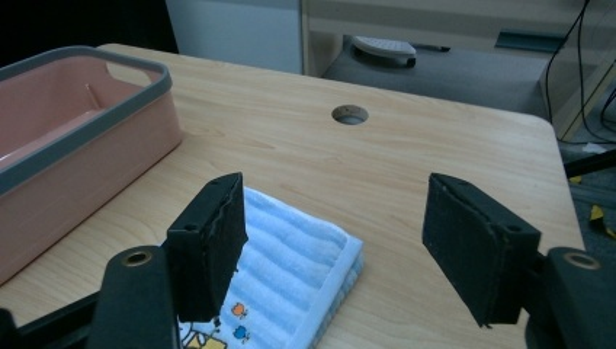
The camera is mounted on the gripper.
Now determine: pixel <578, 259> or pixel <451, 45>, which is farther from the camera?
Of the two, pixel <578, 259> and pixel <451, 45>, the farther is pixel <451, 45>.
Checking: how far is pixel <451, 45> from pixel <424, 29> (cm)?
Pixel <451, 45> and pixel <424, 29> are 12.1 cm apart.
From the viewpoint of this shot, is pixel <464, 112> under 60 cm away? (Y/N)
Y
Estimate the extra distance from the camera to pixel <135, 29> compared with pixel <487, 224>. In cm, please.
Measured from the camera, pixel <135, 29> sits behind pixel <487, 224> by 126.4 cm.
Which of pixel <469, 243> and pixel <424, 29> is at the front, depth-wise?
From the camera's viewpoint, the closer of pixel <469, 243> and pixel <424, 29> is pixel <469, 243>.
